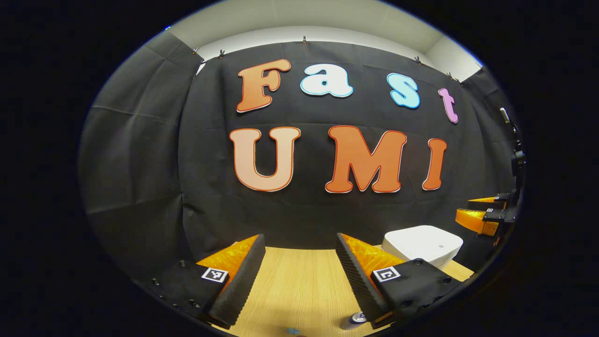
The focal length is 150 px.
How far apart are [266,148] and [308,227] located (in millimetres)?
413

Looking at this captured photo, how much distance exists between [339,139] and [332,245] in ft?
1.708

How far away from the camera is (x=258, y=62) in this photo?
1.903ft

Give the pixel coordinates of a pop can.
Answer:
(357, 318)

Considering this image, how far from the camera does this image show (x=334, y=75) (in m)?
0.540

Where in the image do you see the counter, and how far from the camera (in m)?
[299,281], 0.383 m

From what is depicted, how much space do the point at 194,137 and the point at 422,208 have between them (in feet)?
3.724

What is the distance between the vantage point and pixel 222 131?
0.606m

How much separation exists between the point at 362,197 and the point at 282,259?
1.443 ft

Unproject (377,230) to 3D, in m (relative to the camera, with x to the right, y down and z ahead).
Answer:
(0.364, 0.304, 0.574)

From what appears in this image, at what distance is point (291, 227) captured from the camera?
0.594 meters

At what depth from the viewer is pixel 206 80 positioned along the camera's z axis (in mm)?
566

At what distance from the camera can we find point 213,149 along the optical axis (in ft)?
1.986

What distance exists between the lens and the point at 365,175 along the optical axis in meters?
0.544

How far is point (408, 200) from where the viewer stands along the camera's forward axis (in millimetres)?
542

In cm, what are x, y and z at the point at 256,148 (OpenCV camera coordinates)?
(-17.4, -11.1, 58.9)
